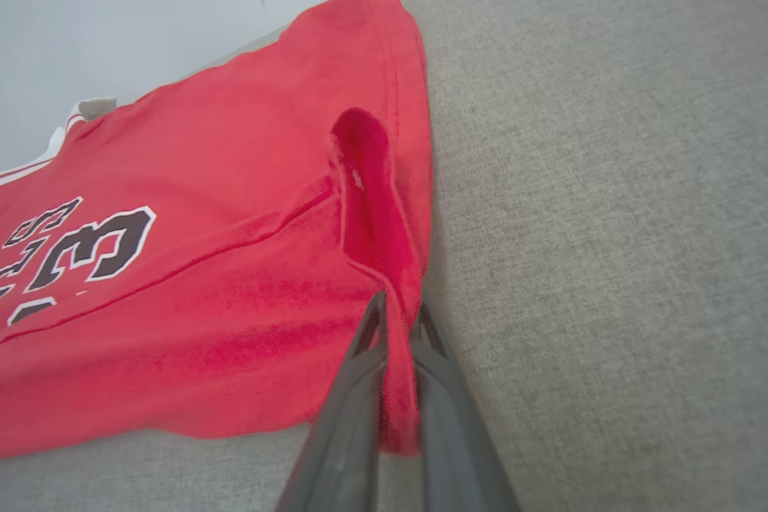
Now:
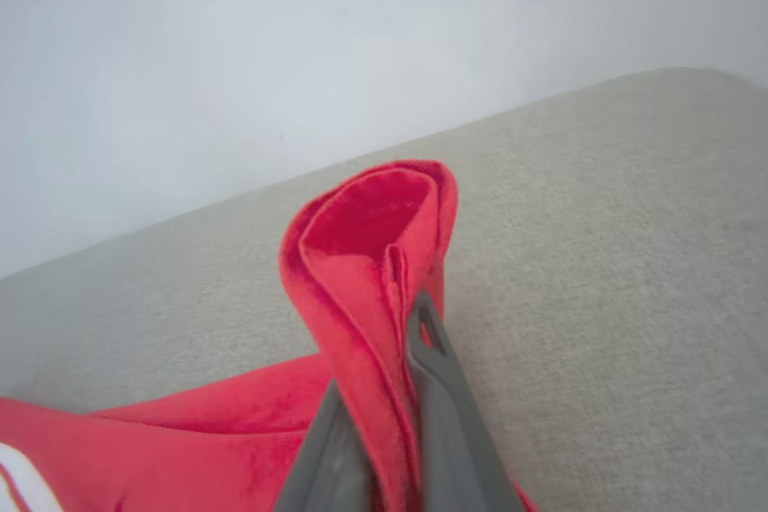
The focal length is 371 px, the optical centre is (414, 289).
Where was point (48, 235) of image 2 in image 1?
[19, 154]
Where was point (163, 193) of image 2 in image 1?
[130, 88]
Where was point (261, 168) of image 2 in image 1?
[232, 46]
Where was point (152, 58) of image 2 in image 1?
out of view
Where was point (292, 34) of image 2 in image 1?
out of view
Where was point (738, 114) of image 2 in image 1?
out of view
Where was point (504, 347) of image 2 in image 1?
[524, 90]
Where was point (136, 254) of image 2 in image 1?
hidden
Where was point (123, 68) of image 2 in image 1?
out of view
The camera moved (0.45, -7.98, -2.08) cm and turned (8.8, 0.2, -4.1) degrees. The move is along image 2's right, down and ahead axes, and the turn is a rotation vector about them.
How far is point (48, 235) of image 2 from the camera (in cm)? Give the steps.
In image 1: (19, 154)
Lens distortion: too large to triangulate
Estimated depth ≈ 59.7 cm
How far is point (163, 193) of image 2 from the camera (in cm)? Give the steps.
In image 1: (130, 88)
Lens distortion: too large to triangulate
Estimated depth ≈ 55.6 cm
